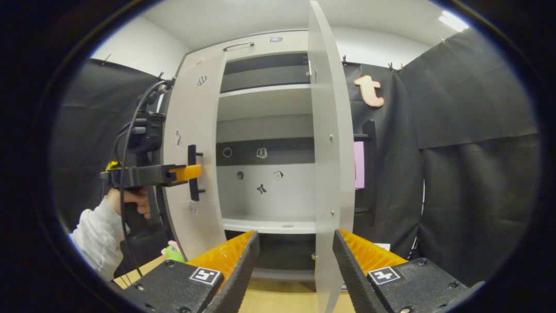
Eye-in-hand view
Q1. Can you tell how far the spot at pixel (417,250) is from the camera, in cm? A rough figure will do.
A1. Around 68 centimeters.

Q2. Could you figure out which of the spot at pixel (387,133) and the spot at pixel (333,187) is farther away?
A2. The spot at pixel (387,133).

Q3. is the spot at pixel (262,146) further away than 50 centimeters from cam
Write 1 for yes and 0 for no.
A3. 1

